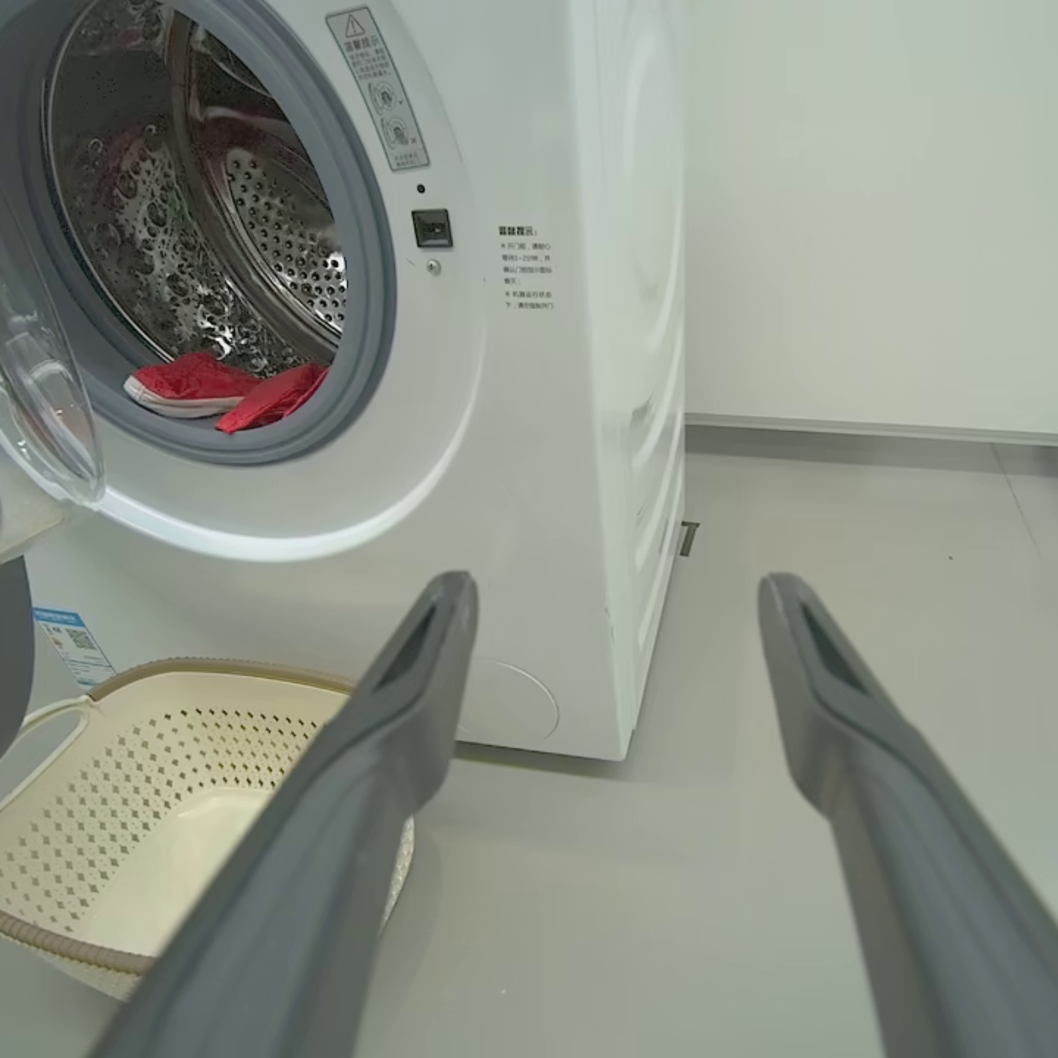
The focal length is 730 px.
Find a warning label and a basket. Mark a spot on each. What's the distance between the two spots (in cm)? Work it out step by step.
Warning label: pixel (526, 269), depth: about 37.6 cm
Basket: pixel (77, 864), depth: about 50.9 cm
Offset across the image: about 50.1 cm
Depth offset = 50.9 - 37.6 = 13.3 cm
Total distance = sqrt(offset across the image^2 + depth offset^2) = sqrt(50.1^2 + 13.3^2) = 51.8 cm
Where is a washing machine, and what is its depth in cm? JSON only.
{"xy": [344, 185], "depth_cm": 37.8}
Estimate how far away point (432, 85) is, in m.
0.344
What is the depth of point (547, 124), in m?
0.342
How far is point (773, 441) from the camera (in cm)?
105.4
